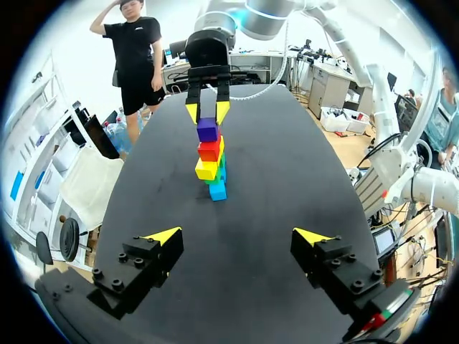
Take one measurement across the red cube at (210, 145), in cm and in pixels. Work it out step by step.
Physical size ≈ 3.3 cm
Endpoints: (199, 144), (218, 147)
Apparent size = √((218 − 199)² + (147 − 144)²) = 19 px
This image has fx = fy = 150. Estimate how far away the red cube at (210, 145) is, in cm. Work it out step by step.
Distance = focal length × physical size / apparent size = 150 × 3.3 / 19 = 26.1 cm
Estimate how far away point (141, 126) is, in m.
1.707
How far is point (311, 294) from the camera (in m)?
0.181
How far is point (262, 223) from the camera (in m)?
0.278
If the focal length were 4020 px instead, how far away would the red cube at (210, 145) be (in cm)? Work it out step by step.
Distance = focal length × physical size / apparent size = 4020 × 3.3 / 19 = 698.2 cm
